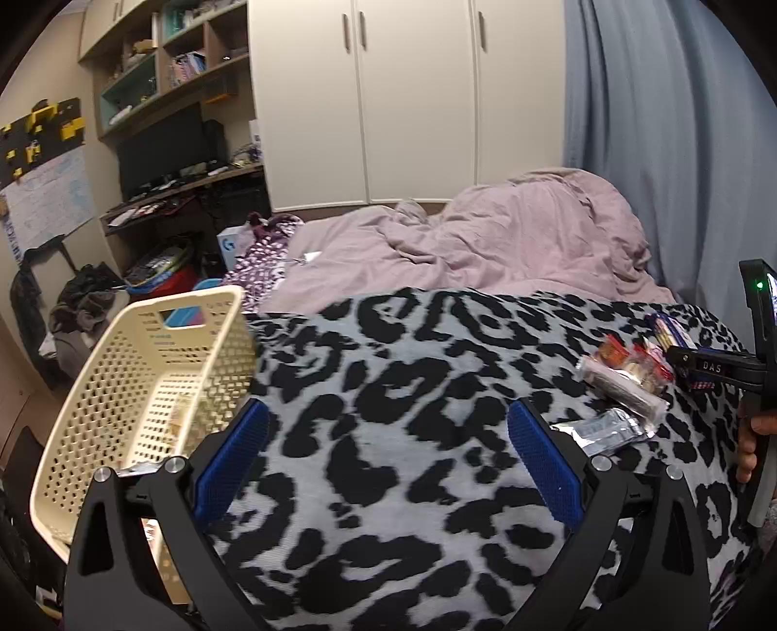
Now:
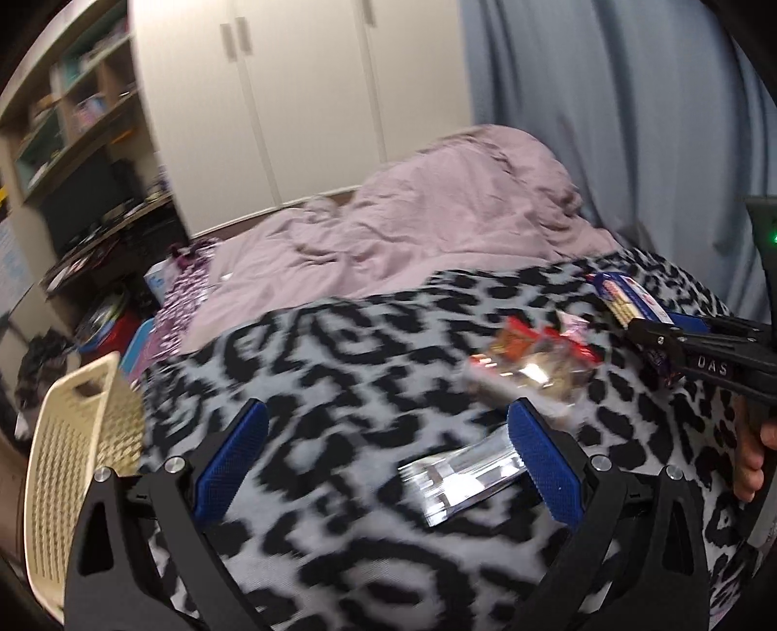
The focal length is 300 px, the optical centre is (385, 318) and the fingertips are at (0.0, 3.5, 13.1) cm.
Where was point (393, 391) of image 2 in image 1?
[529, 371]
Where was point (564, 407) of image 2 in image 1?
[654, 399]
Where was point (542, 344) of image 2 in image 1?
[634, 358]
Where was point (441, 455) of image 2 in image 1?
[568, 423]
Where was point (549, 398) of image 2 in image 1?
[645, 392]
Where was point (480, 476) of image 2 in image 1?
[597, 441]
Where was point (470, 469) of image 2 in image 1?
[589, 436]
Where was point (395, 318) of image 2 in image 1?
[525, 315]
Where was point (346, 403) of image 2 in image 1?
[489, 375]
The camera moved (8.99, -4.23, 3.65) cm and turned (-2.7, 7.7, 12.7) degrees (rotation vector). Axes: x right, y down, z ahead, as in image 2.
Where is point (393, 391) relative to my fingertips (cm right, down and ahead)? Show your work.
Match in image 1: (529, 371)
Lens distortion: too large to triangulate
Estimated depth ≈ 21.1 cm
Right of the camera ≈ 0.5 cm
Down from the camera ≈ 5.3 cm
Offset = (right, down, depth) − fingertips = (0.5, 5.3, 21.1) − (0.0, 3.5, 13.1) = (0.5, 1.8, 8.0) cm
Would closing now pinch that exact spot? no
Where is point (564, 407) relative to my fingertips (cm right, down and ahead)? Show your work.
Match in image 1: (654, 399)
Lens distortion: too large to triangulate
Estimated depth ≈ 14.7 cm
Right of the camera ≈ 10.4 cm
Down from the camera ≈ 5.2 cm
Offset = (right, down, depth) − fingertips = (10.4, 5.2, 14.7) − (0.0, 3.5, 13.1) = (10.4, 1.7, 1.6) cm
Would closing now pinch that exact spot? no
